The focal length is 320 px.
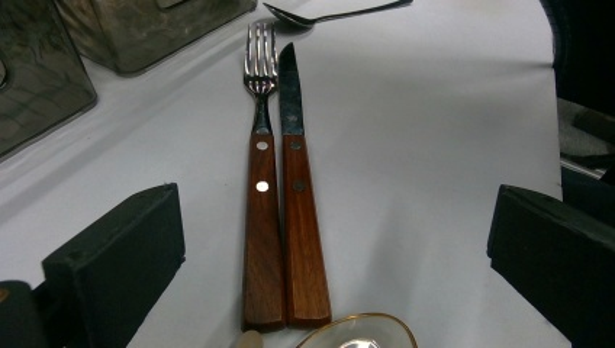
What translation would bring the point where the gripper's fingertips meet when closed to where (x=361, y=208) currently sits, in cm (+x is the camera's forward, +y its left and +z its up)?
(4.7, -1.8, -1.0)

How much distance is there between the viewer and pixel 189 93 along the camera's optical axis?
0.20 meters

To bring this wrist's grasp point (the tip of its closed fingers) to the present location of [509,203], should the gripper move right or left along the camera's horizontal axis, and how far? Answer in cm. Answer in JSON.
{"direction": "right", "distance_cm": 3.9}

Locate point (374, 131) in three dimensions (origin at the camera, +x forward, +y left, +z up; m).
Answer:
(0.200, -0.043, 0.027)

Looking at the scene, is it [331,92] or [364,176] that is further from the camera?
[331,92]

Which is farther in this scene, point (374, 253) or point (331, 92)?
point (331, 92)

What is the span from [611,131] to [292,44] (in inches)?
55.21

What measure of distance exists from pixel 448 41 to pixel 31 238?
1.104ft

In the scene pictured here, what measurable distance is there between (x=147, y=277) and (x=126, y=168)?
0.339 feet

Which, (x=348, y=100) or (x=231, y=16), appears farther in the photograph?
(x=231, y=16)

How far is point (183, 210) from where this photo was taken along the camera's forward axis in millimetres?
147

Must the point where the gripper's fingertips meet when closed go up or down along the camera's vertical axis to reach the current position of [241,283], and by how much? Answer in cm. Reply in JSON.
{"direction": "down", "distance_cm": 3.7}

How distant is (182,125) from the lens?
0.599 ft

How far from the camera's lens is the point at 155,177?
157 mm

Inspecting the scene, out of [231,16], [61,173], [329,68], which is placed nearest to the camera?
[61,173]

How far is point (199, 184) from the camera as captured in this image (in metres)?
0.16

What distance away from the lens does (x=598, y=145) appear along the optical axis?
3.643ft

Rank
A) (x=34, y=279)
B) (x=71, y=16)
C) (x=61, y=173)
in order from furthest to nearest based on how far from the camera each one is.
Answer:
1. (x=71, y=16)
2. (x=61, y=173)
3. (x=34, y=279)

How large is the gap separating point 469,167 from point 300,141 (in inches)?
4.08

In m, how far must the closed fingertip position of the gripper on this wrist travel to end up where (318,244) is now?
0.03

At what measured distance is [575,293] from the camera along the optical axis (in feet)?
0.20

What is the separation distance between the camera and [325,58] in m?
0.25

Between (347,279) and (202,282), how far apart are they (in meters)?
0.06

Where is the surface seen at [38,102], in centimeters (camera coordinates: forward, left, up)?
(15.4, 13.3, 3.5)

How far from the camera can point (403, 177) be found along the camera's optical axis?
0.581 feet

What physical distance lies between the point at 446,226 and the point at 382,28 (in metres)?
0.21

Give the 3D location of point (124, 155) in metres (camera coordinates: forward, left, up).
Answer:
(0.163, 0.096, 0.009)
